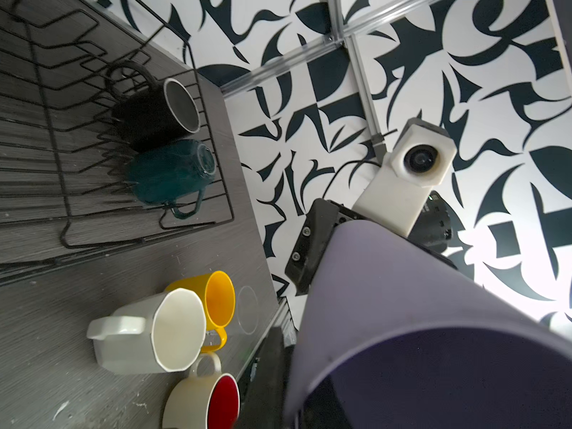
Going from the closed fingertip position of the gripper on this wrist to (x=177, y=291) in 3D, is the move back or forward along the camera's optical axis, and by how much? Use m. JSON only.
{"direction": "forward", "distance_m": 0.202}

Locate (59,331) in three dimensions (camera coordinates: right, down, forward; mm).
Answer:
(-246, 119, 264)

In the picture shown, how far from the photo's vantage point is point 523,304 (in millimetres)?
719

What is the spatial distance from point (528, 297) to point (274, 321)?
2.510ft

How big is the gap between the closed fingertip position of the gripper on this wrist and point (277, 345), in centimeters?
1.6

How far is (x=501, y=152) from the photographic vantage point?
0.69 meters

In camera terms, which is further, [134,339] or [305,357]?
[134,339]

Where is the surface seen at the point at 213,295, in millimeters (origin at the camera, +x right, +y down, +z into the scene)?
(-130, 136, 434)

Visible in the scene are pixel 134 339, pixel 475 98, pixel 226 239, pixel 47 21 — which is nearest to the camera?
pixel 134 339

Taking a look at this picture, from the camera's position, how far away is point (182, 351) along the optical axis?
0.30m

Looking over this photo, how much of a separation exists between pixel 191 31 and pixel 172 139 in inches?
15.40

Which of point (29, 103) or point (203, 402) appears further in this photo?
point (203, 402)

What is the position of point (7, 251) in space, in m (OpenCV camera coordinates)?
(-0.277, 0.034, 0.238)

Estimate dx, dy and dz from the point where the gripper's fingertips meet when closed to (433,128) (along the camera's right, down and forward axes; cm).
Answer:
(10.1, -10.3, 6.5)

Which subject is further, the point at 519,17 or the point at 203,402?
the point at 519,17

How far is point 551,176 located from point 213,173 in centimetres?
91.1

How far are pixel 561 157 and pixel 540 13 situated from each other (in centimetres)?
37.8

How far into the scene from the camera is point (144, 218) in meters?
0.41

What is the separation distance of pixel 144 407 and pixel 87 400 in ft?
0.27

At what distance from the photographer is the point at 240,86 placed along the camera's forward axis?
2.812ft

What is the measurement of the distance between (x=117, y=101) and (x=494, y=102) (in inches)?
36.93

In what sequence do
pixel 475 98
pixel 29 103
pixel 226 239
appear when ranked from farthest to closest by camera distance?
1. pixel 475 98
2. pixel 226 239
3. pixel 29 103

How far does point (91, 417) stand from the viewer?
276 mm

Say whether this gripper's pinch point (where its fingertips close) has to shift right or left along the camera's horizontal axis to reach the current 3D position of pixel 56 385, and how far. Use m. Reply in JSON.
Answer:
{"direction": "left", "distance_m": 0.238}

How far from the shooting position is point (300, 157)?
855 mm

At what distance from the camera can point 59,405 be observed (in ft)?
0.83

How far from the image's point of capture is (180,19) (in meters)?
0.54
